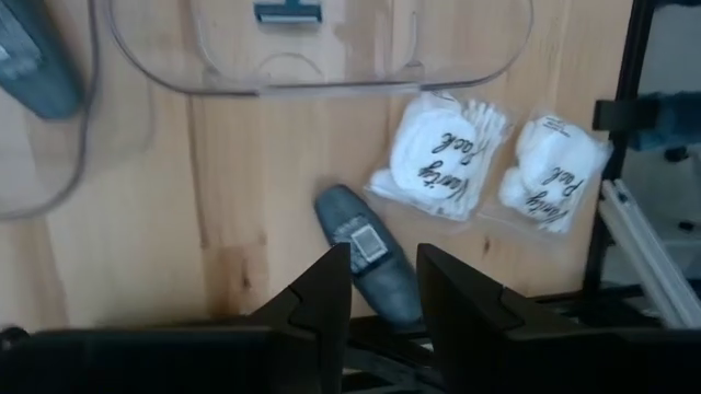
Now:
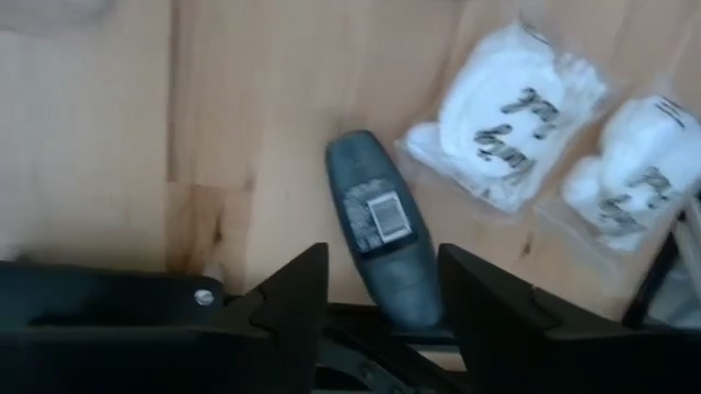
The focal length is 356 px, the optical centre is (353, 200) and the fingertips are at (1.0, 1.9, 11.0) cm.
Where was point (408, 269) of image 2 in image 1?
[391, 278]
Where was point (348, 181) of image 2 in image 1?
[334, 222]
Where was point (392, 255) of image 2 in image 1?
[377, 270]
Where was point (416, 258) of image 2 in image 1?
[396, 268]
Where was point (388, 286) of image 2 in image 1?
[380, 293]
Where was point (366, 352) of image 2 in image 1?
[374, 350]
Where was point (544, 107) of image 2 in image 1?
[462, 143]
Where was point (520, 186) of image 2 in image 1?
[463, 201]
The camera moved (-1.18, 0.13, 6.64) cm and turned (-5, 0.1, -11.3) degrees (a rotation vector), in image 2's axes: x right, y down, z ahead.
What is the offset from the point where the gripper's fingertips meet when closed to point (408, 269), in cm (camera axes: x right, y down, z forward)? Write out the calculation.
In image 1: (391, 278)
Lens distortion: small
With the camera's turn undone = (391, 278) rotated by (5, -0.1, 11.3) degrees = (377, 252)
Parallax in x = 377 - 408 = -31 px
Pixels from centre = 377 - 353 = 24 px
Depth = (focal length * move right - pixels from centre * move ahead) / parallax = (356 * (-1.18) - 24 * 6.64) / (-31) = (-420.08 - 159.36) / (-31) = -579.44 / (-31) = 18.7 cm
Right of the camera = (x - centre x) * depth / focal length = (408 - 353) * 18.7 / 356 = 2.9 cm
Down from the camera = (y - centre y) * depth / focal length = (269 - 200) * 18.7 / 356 = 3.6 cm
From the fingertips = (right, down, depth) - fingertips = (2.9, 3.6, 18.7) - (1.0, 1.9, 11.0) = (1.9, 1.7, 7.7) cm
Would closing now pinch that exact spot? no
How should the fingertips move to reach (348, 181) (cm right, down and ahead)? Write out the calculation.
In image 1: (334, 222)
Lens distortion: small
With the camera's turn undone = (334, 222) rotated by (5, -0.1, 11.3) degrees = (333, 187)
Parallax in x = 333 - 348 = -15 px
Pixels from centre = 333 - 353 = -20 px
Depth = (focal length * move right - pixels from centre * move ahead) / parallax = (356 * (-1.18) - (-20) * 6.64) / (-15) = (-420.08 - (-132.8)) / (-15) = -287.28 / (-15) = 19.2 cm
Right of the camera = (x - centre x) * depth / focal length = (348 - 353) * 19.2 / 356 = -0.3 cm
Down from the camera = (y - centre y) * depth / focal length = (181 - 200) * 19.2 / 356 = -1.0 cm
From the fingertips = (right, down, depth) - fingertips = (-0.3, -1.0, 19.2) - (1.0, 1.9, 11.0) = (-1.3, -2.9, 8.2) cm
Would closing now pinch that exact spot? no
